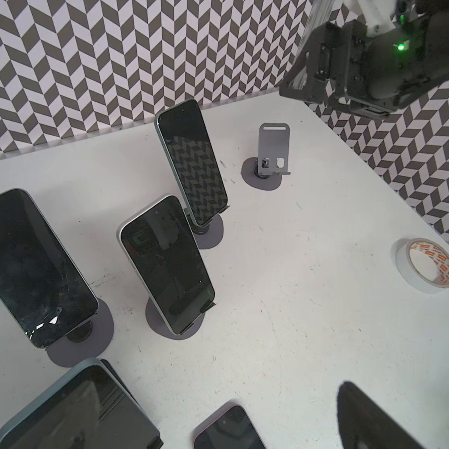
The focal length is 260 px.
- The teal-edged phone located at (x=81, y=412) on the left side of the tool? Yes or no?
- Yes
